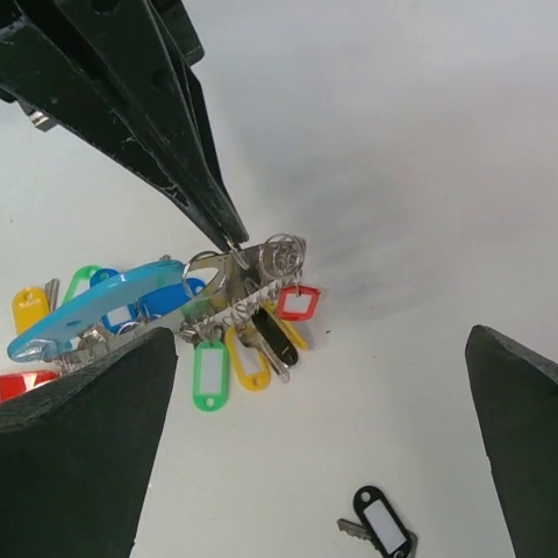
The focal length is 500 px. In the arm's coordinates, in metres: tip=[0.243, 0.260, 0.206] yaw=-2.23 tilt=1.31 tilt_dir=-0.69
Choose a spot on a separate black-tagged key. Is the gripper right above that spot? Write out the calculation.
Separate black-tagged key: pixel (374, 512)
Spot straight below the gripper: (282, 426)
Gap right in the picture ~ 0.061 m
Gap up in the picture ~ -0.053 m
Picture right, in the arm's axes = (cos(yaw), sin(yaw)) = (cos(-2.23), sin(-2.23)) = (-0.612, -0.790)
Picture up, in the arm's axes = (-sin(yaw), cos(yaw)) = (0.790, -0.612)
Move = gap right * picture right + gap up * picture up = 0.061 * (-0.612, -0.790) + (-0.053) * (0.790, -0.612) = (-0.079, -0.016) m
Target = tip + move = (0.243, 0.260) + (-0.079, -0.016) = (0.164, 0.244) m
Distance to move = sqrt((-0.079)**2 + (-0.016)**2) = 0.081 m
Lined up (within 0.02 m)? 0.081 >= 0.02, so no
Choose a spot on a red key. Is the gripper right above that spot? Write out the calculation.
Red key: pixel (299, 297)
Spot straight below the gripper: (282, 426)
Gap right in the picture ~ 0.002 m
Gap up in the picture ~ 0.057 m
Picture right, in the arm's axes = (cos(yaw), sin(yaw)) = (cos(-2.23), sin(-2.23)) = (-0.612, -0.790)
Picture up, in the arm's axes = (-sin(yaw), cos(yaw)) = (0.790, -0.612)
Move = gap right * picture right + gap up * picture up = 0.002 * (-0.612, -0.790) + 0.057 * (0.790, -0.612) = (0.044, -0.036) m
Target = tip + move = (0.243, 0.260) + (0.044, -0.036) = (0.287, 0.224) m
Distance to move = sqrt(0.044**2 + (-0.036)**2) = 0.057 m
Lined up (within 0.02 m)? 0.057 >= 0.02, so no
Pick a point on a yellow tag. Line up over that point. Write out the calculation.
Yellow tag: pixel (29, 305)
Spot straight below the gripper: (282, 426)
Gap right in the picture ~ -0.175 m
Gap up in the picture ~ 0.077 m
Picture right, in the arm's axes = (cos(yaw), sin(yaw)) = (cos(-2.23), sin(-2.23)) = (-0.612, -0.790)
Picture up, in the arm's axes = (-sin(yaw), cos(yaw)) = (0.790, -0.612)
Move = gap right * picture right + gap up * picture up = -0.175 * (-0.612, -0.790) + 0.077 * (0.790, -0.612) = (0.168, 0.091) m
Target = tip + move = (0.243, 0.260) + (0.168, 0.091) = (0.411, 0.351) m
Distance to move = sqrt(0.168**2 + 0.091**2) = 0.191 m
Lined up before moving (within 0.02 m)? 0.191 >= 0.02, so no
